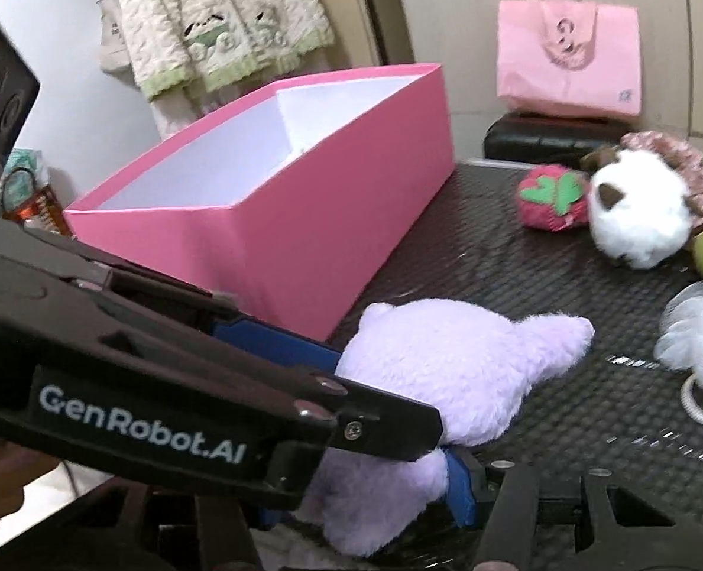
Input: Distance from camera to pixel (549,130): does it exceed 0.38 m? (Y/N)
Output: Y.
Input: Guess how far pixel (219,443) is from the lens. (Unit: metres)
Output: 0.066 m.
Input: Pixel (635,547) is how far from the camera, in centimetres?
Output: 5.0 cm.
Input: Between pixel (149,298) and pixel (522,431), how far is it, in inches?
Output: 6.8 in.
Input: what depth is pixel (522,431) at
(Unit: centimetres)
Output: 19.3 cm.
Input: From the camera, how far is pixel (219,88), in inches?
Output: 39.0 in.
